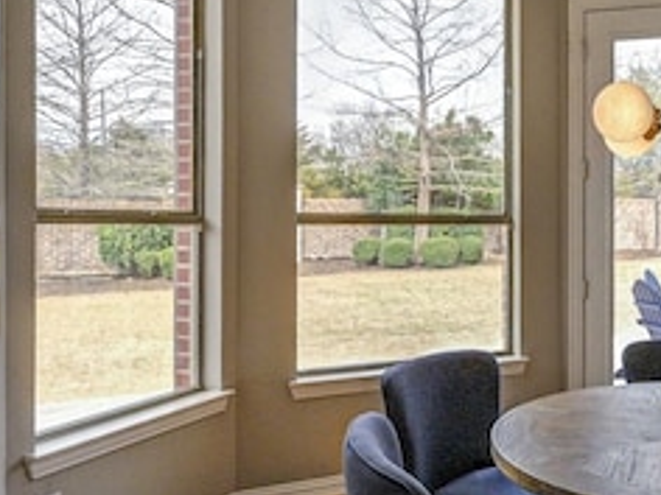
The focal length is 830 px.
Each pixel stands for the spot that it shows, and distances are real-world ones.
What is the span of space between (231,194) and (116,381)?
2.78ft

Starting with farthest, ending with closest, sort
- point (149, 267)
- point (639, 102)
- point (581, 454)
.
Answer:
point (149, 267) → point (639, 102) → point (581, 454)

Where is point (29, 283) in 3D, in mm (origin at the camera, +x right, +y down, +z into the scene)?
(-868, 110, 2827)

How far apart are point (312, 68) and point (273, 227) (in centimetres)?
74

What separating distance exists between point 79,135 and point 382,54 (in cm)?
146

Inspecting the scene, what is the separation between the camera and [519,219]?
4067 millimetres

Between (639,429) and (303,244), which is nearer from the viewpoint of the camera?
(639,429)

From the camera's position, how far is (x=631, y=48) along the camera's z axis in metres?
3.97

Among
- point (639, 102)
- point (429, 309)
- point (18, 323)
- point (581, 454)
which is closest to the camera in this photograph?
point (581, 454)

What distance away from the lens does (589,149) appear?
4.03 meters

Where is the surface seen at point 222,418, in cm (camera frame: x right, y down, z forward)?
(-40, 70, 362)

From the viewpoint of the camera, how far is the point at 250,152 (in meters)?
3.64

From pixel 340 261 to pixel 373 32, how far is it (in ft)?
3.55

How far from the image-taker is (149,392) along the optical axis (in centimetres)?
340

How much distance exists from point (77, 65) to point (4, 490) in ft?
4.49

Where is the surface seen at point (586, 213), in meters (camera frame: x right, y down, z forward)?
(1.29, -0.17, 4.04)

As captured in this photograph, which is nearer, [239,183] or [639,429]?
[639,429]

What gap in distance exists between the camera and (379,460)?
4.74 feet

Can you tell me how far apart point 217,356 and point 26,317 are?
0.91 m

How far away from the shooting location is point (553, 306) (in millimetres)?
4125

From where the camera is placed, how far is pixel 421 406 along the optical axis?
2.45 meters

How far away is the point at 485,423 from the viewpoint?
260 centimetres

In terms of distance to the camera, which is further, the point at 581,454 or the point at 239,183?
the point at 239,183
